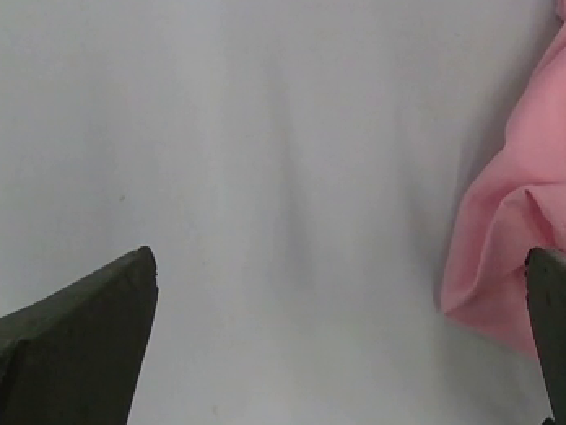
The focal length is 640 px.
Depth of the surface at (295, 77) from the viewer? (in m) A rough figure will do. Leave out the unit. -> 0.38
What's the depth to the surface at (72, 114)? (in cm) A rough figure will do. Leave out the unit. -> 35
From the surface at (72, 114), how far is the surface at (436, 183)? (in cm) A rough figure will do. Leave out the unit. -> 21
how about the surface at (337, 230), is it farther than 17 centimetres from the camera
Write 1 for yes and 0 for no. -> 1
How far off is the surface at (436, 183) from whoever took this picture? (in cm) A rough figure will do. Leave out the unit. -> 39
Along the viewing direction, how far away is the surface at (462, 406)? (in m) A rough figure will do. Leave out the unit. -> 0.37
